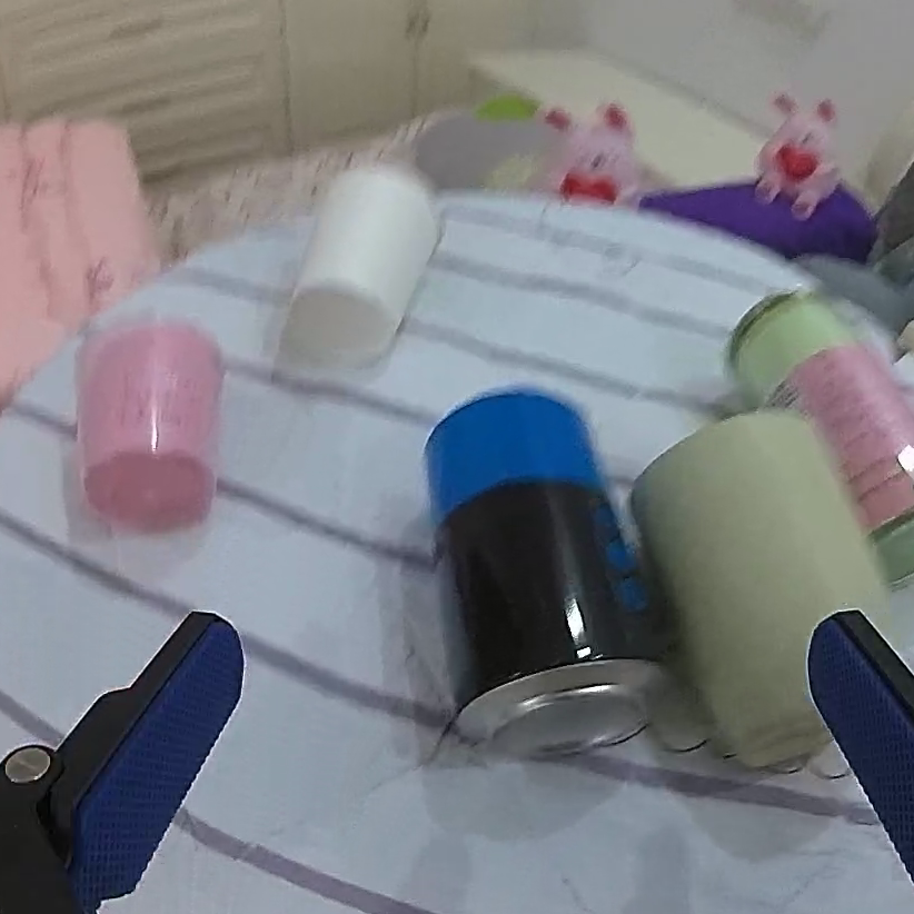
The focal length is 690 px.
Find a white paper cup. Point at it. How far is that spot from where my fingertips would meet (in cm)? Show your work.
Where the fingertips would meet: pixel (521, 598), depth ≈ 13.1 cm
White paper cup: pixel (371, 242), depth ≈ 31.8 cm
Ahead = object depth − fingertip depth = 31.8 − 13.1 = 18.7 cm
Right of the fingertips ≈ -7.2 cm
Down from the fingertips ≈ -12.0 cm
Total distance = √(ahead² + right² + down²) = √(18.7² + (-7.2)² + (-12.0)²) = 23.4 cm
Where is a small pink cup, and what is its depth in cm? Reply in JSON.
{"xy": [149, 378], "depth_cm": 23.7}
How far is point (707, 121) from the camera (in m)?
1.396
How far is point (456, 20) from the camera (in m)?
1.804
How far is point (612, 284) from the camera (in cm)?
40.5
